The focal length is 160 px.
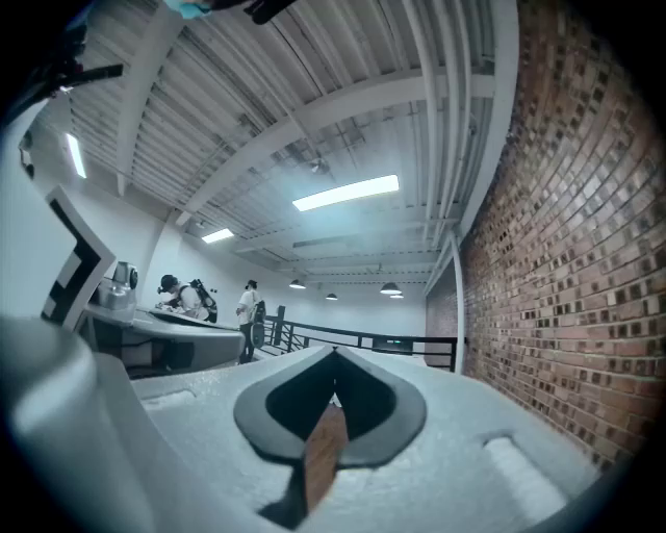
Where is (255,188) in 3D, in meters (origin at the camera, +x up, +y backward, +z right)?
(1.319, -2.287, -1.314)

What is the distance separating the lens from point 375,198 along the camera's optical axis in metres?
2.336

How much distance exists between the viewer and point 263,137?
1173 mm

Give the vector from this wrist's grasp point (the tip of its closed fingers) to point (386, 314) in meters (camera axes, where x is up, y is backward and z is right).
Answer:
(-1.956, -6.419, 2.242)

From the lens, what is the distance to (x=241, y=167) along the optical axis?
149.2cm

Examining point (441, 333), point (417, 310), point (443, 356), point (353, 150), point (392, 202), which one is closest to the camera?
point (353, 150)

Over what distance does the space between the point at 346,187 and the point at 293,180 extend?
1.100 m

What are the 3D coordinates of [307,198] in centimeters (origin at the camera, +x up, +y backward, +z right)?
(77.0, -162.8, -30.1)

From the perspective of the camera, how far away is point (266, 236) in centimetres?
380.3

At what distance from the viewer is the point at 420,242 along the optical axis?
2.831 m

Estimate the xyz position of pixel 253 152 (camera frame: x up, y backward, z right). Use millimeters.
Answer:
(1211, -1318, -850)

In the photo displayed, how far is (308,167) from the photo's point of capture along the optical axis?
6.118 feet

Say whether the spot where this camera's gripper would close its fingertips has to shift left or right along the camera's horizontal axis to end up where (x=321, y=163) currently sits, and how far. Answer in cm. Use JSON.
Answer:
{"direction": "left", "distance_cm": 12.5}

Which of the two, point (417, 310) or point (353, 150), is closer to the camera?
point (353, 150)

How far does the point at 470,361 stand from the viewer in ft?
4.727

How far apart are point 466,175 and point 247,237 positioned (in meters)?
5.004

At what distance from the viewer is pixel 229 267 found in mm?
4285

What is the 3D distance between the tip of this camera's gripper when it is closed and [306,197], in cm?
175.6

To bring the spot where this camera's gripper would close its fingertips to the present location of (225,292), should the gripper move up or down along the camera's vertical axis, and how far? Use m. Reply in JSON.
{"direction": "down", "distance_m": 0.646}

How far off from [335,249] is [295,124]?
2669 millimetres

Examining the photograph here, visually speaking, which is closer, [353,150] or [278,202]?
[353,150]

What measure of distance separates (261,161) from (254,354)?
12.225ft

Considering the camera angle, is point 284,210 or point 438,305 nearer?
point 284,210

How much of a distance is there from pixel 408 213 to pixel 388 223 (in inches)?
14.21

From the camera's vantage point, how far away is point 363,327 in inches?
263.98

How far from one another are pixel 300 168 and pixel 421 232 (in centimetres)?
253.5

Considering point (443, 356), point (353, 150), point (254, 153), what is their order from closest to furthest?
point (254, 153) → point (353, 150) → point (443, 356)
